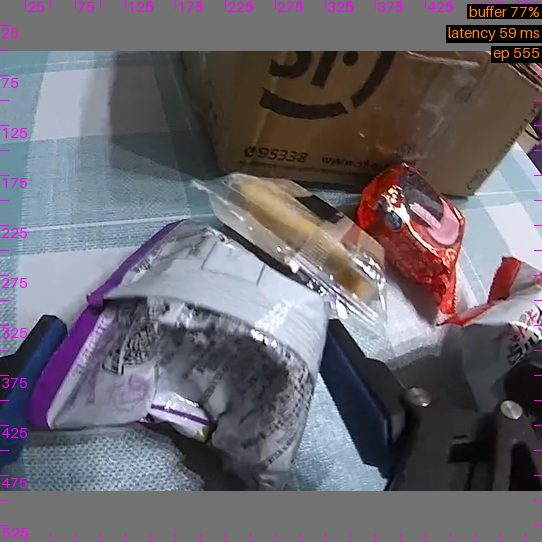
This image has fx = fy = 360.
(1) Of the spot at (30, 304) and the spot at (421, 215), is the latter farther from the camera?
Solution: Yes.
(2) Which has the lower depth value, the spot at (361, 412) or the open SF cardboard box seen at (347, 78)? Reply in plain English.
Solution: Of the open SF cardboard box seen at (347, 78) and the spot at (361, 412), the one nearer the lens is the spot at (361, 412).
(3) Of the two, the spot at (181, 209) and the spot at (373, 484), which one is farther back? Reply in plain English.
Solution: Between the spot at (181, 209) and the spot at (373, 484), the more distant from the lens is the spot at (181, 209).
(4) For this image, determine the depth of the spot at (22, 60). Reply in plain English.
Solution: Relative to the camera, the spot at (22, 60) sits at a depth of 182 mm.
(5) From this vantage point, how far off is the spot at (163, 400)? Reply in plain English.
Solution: In this image, the depth of the spot at (163, 400) is roughly 90 mm.
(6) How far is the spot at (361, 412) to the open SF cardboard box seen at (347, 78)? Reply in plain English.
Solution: The direct distance between the spot at (361, 412) and the open SF cardboard box seen at (347, 78) works out to 121 mm.
